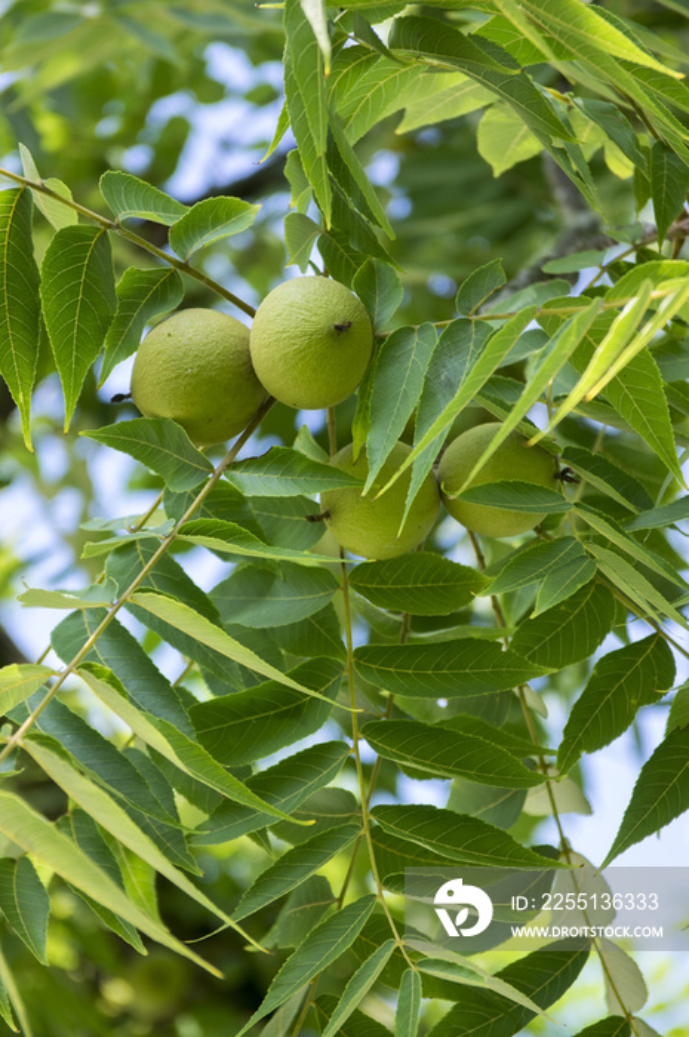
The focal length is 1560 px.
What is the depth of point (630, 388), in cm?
54.1
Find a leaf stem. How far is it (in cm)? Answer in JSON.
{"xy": [548, 793], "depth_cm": 64.6}
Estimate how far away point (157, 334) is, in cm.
60.6
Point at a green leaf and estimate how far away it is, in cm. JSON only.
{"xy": [113, 818], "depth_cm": 46.3}
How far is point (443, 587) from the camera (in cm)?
60.7
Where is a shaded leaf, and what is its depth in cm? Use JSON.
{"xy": [77, 302], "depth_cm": 58.8}
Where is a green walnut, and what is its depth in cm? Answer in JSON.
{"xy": [197, 375], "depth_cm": 59.5}
